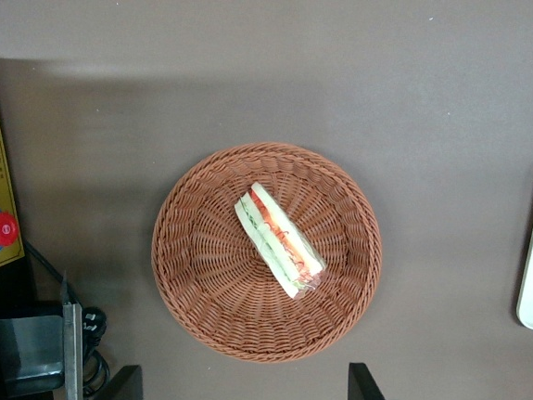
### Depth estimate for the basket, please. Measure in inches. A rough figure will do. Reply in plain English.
Roughly 20 in from the viewpoint.

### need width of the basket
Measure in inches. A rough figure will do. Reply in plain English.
I'd put it at 11 in.

